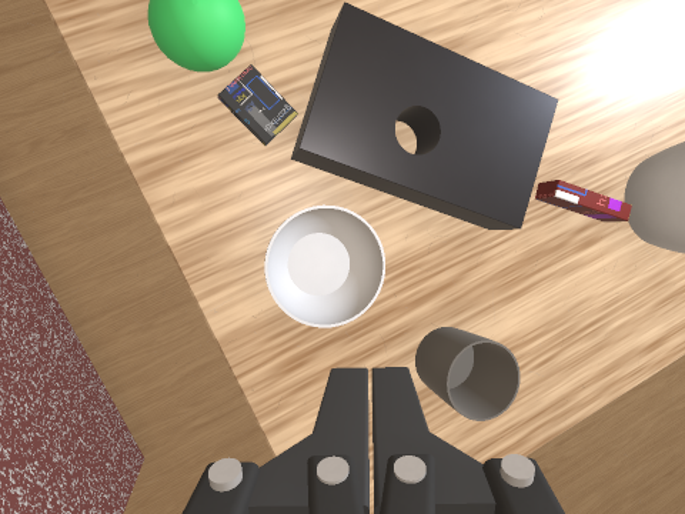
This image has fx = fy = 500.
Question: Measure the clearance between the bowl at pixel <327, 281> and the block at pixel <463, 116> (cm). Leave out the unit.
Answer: 2.9

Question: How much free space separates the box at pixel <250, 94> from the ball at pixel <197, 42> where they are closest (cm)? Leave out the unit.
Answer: 1.3

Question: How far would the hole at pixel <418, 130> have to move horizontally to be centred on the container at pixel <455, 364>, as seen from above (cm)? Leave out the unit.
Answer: 20.1

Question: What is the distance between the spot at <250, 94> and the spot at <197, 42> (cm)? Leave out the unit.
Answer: 6.2

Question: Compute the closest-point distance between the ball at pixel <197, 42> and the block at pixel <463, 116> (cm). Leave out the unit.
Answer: 6.0

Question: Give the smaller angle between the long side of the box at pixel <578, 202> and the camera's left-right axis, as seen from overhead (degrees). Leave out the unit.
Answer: 15

